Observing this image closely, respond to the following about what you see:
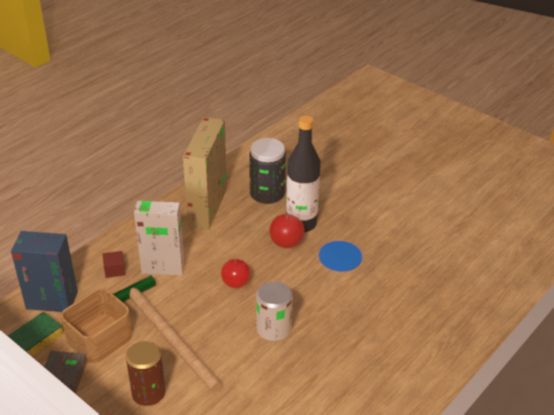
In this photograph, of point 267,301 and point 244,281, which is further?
point 244,281

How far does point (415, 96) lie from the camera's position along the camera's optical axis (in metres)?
2.472

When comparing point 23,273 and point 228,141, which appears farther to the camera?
point 228,141

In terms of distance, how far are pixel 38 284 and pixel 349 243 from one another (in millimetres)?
711

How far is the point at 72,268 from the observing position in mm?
1781

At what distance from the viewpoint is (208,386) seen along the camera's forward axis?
1626mm

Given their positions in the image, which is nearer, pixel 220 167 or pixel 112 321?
pixel 112 321

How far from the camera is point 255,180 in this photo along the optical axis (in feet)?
6.679

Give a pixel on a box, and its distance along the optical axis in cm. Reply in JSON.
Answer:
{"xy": [205, 173], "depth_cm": 188.8}

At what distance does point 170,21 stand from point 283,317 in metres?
2.828

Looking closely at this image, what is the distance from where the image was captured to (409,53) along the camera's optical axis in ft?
13.108

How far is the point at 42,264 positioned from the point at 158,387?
1.179 ft

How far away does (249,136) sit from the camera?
11.310ft

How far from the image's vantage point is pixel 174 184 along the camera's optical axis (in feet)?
10.477

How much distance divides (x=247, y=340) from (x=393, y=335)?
0.308m

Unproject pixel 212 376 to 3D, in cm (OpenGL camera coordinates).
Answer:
(-12.7, -33.2, -163.3)

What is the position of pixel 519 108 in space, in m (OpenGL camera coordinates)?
(1.063, 0.434, -3.638)

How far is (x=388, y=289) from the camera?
1858 mm
